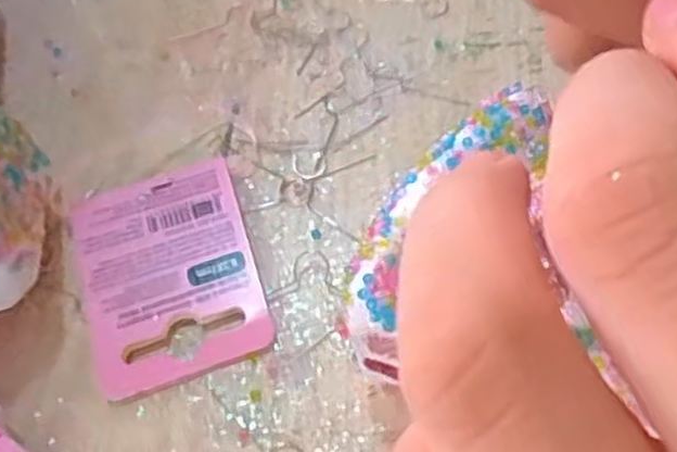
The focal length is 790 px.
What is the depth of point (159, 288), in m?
0.209
